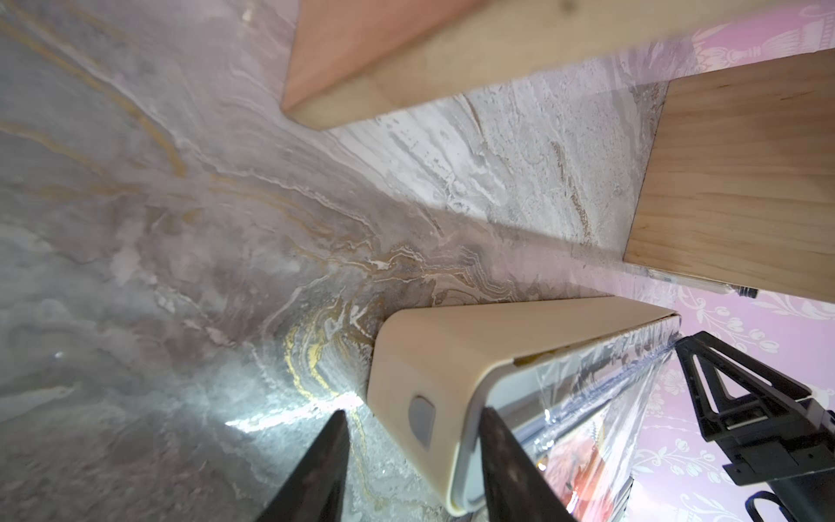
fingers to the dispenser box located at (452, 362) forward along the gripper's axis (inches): 0.5
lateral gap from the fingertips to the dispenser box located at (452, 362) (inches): 0.5 right
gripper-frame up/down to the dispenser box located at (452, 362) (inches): 0.5 up
